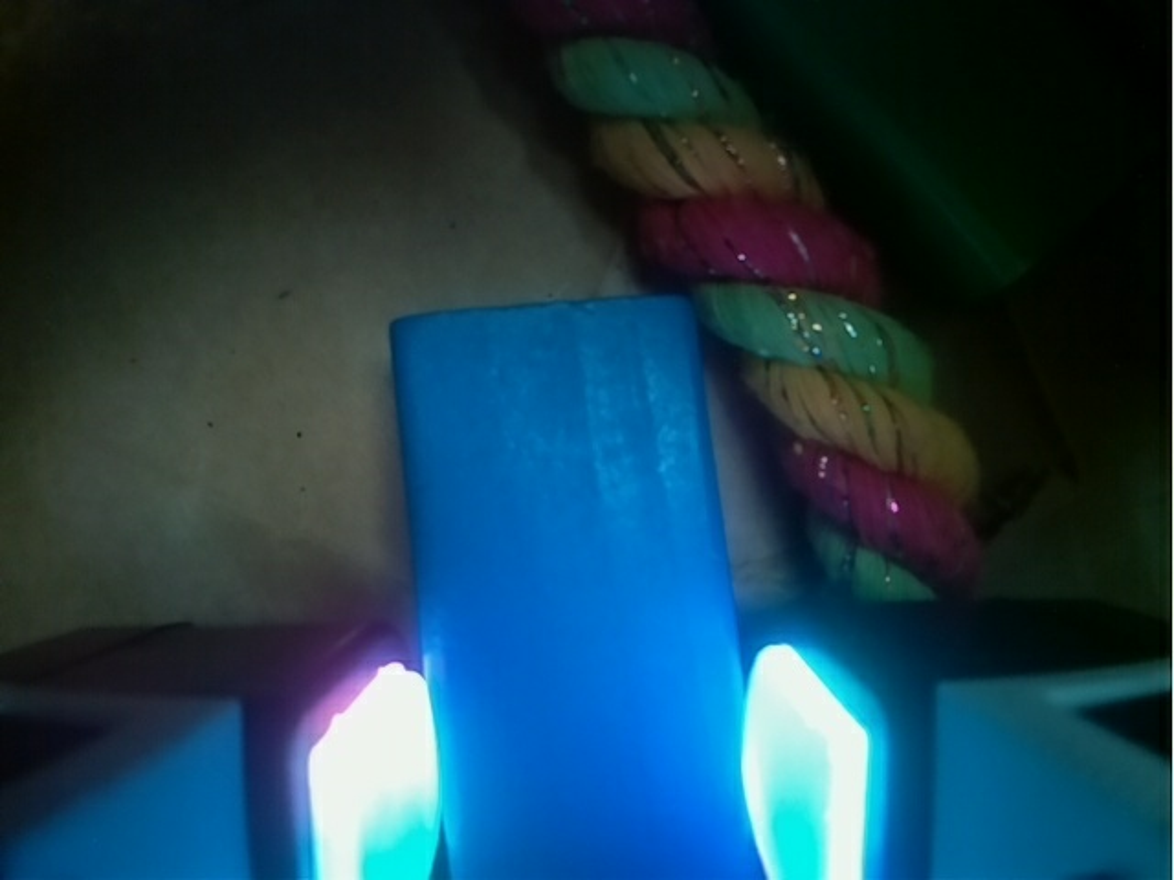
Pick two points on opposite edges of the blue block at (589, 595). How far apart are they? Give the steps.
Real span ~ 3.0 cm
Endpoints: (418, 613), (729, 581)
Span in the image = sqrt((729 - 418)**2 + (613 - 581)**2) = 313 px
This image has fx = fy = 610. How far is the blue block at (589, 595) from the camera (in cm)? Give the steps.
Depth = focal length * real span / span in the image = 610 * 3.0 / 313 = 5.8 cm
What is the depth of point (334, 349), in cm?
7.6
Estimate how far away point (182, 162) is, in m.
0.075
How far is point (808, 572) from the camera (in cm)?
7.6
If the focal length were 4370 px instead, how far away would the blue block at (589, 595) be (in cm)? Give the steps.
Depth = focal length * real span / span in the image = 4370 * 3.0 / 313 = 41.9 cm
